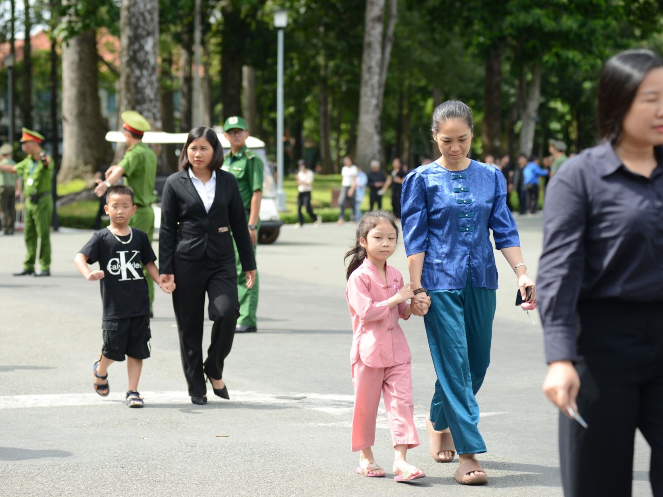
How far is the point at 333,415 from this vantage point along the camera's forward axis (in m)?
6.83

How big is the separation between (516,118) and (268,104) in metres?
15.8

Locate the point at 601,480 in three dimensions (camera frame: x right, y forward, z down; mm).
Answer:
(775, 3203, 668)

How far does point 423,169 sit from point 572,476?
2.44m

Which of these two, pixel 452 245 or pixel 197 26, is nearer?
pixel 452 245

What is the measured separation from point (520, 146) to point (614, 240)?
122ft

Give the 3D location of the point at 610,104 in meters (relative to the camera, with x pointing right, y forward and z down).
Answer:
(0.81, 3.22, -0.42)

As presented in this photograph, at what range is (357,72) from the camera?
46102 millimetres

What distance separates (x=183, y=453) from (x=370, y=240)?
1.52 m

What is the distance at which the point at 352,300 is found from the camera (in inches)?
215

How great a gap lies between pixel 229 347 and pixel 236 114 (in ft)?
110

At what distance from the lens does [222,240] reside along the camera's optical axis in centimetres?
717

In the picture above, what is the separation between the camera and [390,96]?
58.5 m

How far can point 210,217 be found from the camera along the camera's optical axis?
23.4 ft

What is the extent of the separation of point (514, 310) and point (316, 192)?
25658mm

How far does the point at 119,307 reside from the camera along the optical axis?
7.07 m

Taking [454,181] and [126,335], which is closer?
[454,181]

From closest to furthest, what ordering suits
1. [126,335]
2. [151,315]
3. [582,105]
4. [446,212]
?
[446,212] < [126,335] < [151,315] < [582,105]

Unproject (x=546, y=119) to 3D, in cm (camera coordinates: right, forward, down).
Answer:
(1317, 6828, -790)

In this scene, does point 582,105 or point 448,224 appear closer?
point 448,224

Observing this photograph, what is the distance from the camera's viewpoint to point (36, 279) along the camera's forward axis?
49.9 ft

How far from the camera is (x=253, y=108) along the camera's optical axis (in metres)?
45.4

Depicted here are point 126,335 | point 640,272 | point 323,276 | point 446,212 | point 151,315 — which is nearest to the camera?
point 640,272
